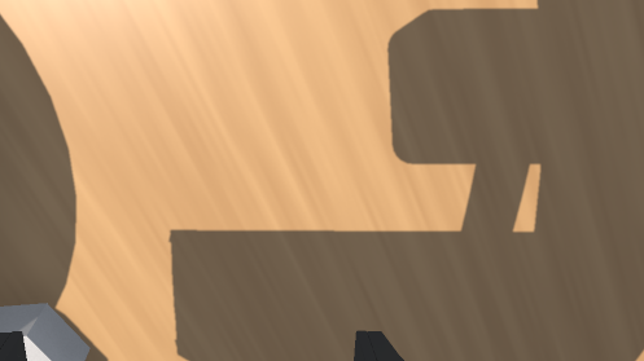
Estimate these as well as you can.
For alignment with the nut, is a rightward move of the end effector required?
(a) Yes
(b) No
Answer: b
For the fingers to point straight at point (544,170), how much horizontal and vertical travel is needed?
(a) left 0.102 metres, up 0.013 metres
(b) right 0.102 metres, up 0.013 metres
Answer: b
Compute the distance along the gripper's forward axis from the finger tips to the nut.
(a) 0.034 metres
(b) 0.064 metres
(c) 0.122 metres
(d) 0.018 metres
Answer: b
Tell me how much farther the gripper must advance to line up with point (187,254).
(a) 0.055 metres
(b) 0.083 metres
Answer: b
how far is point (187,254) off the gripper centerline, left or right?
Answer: left 0.008 metres
